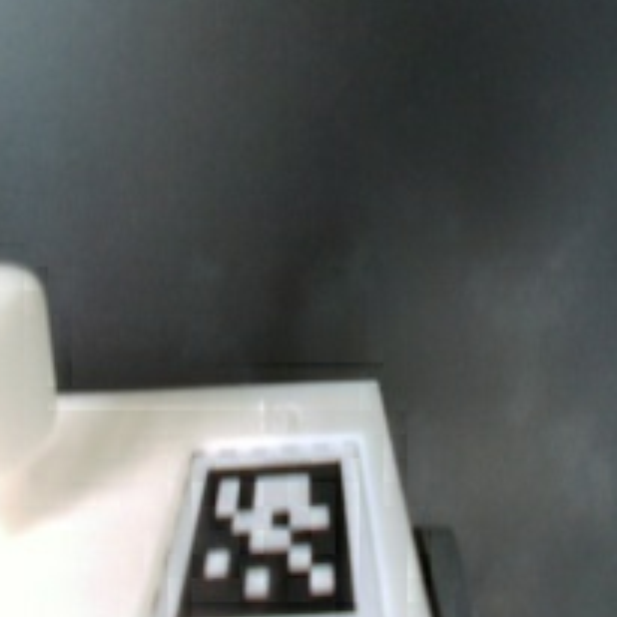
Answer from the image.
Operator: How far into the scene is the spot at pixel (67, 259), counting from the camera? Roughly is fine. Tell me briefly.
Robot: The depth is 12 centimetres.
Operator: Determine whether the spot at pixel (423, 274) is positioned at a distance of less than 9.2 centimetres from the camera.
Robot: No
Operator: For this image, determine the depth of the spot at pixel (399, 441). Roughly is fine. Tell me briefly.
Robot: Around 12 centimetres.
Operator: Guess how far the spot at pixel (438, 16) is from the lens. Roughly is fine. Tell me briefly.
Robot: 11 centimetres.
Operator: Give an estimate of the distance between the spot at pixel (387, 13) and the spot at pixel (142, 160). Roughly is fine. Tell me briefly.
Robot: Around 6 centimetres, point to point.
